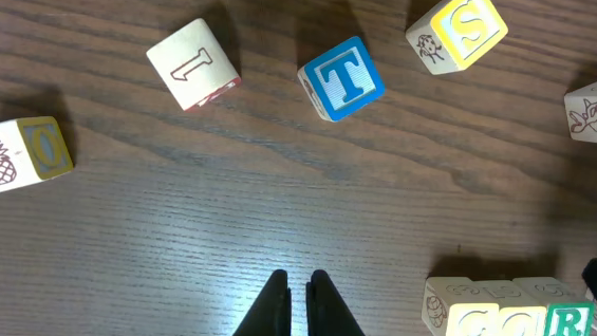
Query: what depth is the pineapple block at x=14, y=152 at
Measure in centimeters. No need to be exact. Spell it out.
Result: Fifteen centimetres.
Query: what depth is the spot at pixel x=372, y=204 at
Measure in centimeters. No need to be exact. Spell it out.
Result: Twenty-one centimetres.
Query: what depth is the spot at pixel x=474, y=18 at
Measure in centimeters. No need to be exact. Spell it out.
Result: Sixteen centimetres.
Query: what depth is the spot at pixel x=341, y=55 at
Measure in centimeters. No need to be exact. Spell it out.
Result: Sixteen centimetres.
